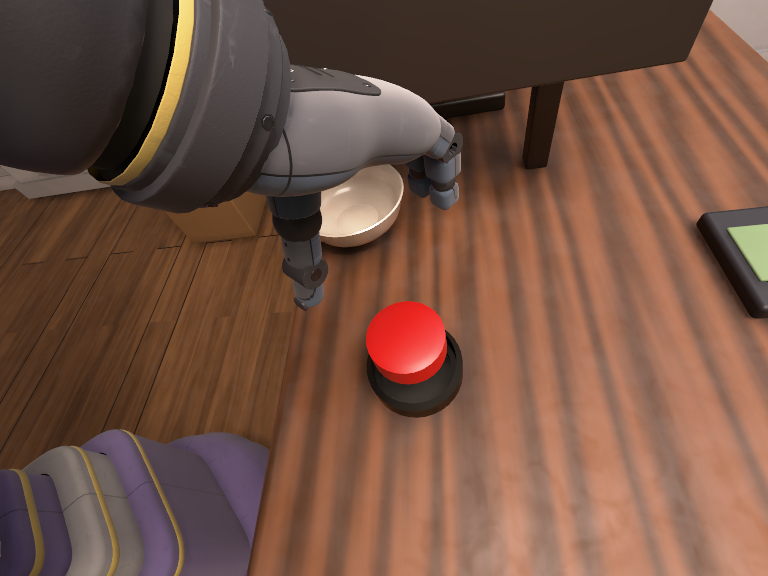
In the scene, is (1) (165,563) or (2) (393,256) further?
(1) (165,563)

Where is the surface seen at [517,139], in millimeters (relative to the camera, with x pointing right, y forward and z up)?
(208, 581, 231)

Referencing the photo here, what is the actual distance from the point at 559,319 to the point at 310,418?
28.9cm

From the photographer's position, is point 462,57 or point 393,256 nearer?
point 462,57

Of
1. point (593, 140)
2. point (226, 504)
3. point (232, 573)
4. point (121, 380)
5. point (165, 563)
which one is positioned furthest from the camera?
point (121, 380)

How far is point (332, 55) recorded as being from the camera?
1.015 feet

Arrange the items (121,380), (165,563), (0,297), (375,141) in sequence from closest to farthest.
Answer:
1. (375,141)
2. (165,563)
3. (121,380)
4. (0,297)

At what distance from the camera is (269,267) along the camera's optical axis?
1.563 m

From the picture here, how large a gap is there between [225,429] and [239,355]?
0.258 metres

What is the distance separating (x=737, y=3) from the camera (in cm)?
146.6

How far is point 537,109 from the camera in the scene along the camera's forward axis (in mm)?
463

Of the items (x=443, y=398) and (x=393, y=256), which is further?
(x=393, y=256)

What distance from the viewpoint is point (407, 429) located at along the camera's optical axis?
37.2 centimetres

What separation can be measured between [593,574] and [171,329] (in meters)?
1.558

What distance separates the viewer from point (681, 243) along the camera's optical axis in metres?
0.428

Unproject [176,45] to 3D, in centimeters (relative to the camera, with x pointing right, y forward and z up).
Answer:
(-4.1, 7.3, 4.7)

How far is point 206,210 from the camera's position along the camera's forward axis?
5.095 feet

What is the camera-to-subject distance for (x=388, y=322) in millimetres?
342

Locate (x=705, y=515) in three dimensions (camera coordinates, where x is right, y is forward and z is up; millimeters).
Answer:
(253, 293, -179)

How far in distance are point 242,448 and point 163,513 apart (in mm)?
327

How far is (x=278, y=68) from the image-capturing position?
9.1 cm

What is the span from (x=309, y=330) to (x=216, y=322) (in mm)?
1146

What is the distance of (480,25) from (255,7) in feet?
0.881
